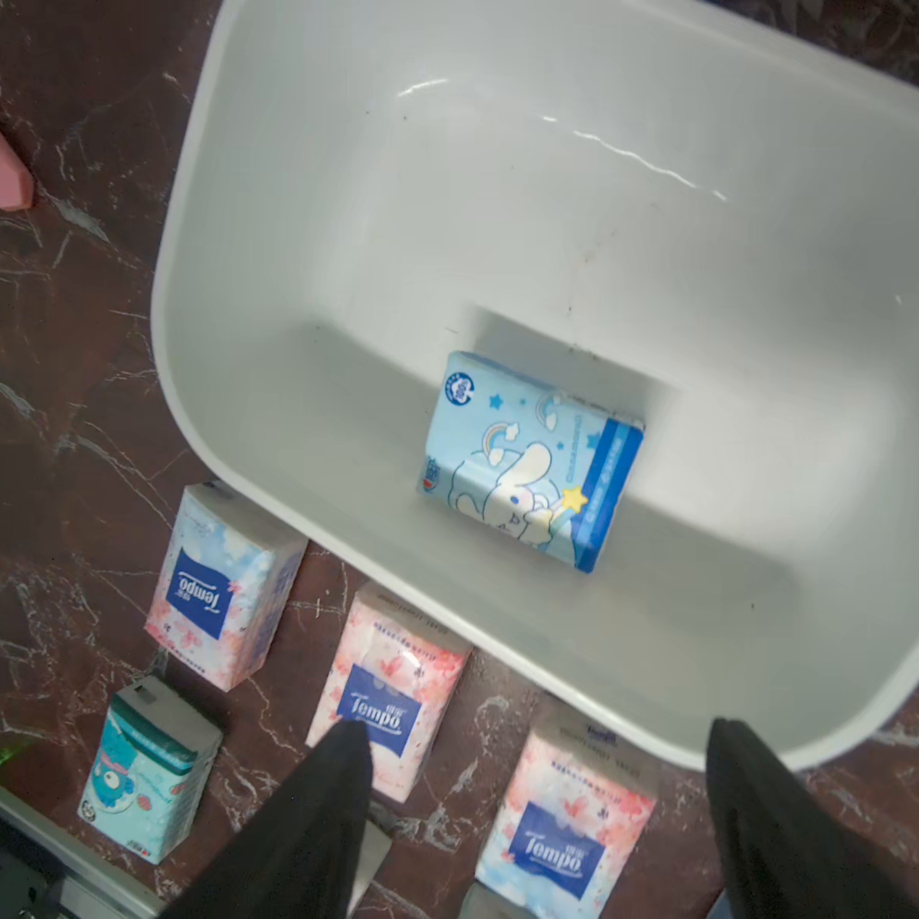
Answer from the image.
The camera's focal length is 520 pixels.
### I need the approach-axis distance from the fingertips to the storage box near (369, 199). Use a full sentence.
The forward distance from the fingertips along the approach axis to the storage box near (369, 199) is 16.6 centimetres.

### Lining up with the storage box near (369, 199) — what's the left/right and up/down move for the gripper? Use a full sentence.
The alignment correction needed for the storage box near (369, 199) in the gripper's own frame is 6.9 centimetres to the left and 8.0 centimetres up.

